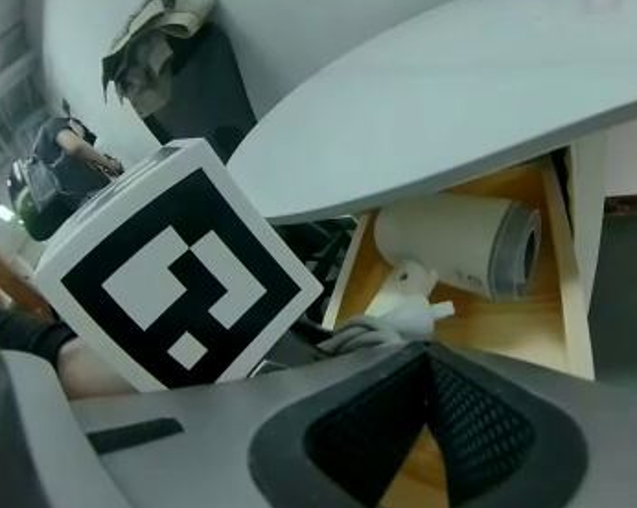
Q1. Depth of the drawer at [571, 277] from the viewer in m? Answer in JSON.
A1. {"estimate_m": 0.136}

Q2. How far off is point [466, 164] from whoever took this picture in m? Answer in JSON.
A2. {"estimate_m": 0.090}

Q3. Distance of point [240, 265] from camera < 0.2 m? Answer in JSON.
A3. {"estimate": true}

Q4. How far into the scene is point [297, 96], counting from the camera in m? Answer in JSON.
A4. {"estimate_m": 0.395}

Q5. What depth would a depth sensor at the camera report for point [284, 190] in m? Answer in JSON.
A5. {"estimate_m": 0.177}

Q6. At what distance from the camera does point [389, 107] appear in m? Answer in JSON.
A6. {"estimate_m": 0.165}

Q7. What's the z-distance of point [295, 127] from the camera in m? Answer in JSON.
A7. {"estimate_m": 0.266}

